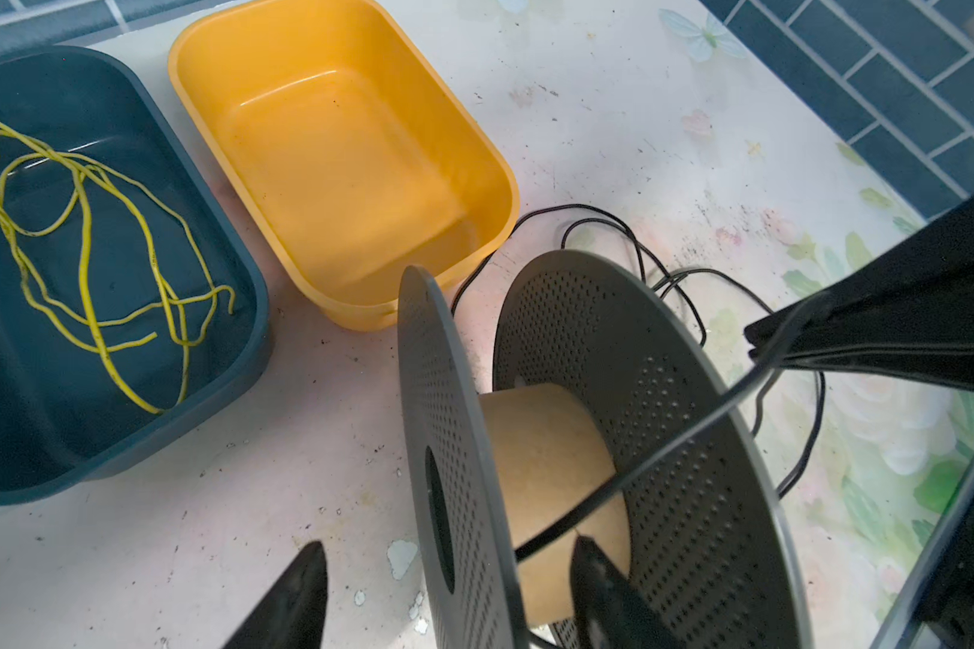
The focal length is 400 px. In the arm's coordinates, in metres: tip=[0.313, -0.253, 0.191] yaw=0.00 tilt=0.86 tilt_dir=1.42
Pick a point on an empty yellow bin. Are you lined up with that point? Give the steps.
Empty yellow bin: pixel (346, 168)
Going straight down, the gripper lands at: (392, 518)
Error right in the image ≈ -0.050 m
Error up in the image ≈ 0.249 m
Image right, in the arm's axes = (cos(yaw), sin(yaw)) = (cos(0.00), sin(0.00)) = (1.000, 0.000)
Image up, in the arm's axes = (-sin(yaw), cos(yaw)) = (0.000, 1.000)
Move = error right × image right + error up × image up = -0.050 × (1.000, 0.000) + 0.249 × (0.000, 1.000) = (-0.050, 0.249) m
Target = tip + move = (0.313, -0.253) + (-0.050, 0.249) = (0.263, -0.004) m
Length of the move = √((-0.050)² + 0.249²) = 0.254 m
Lined up (within 0.02 m)? 0.254 ≥ 0.02, so no
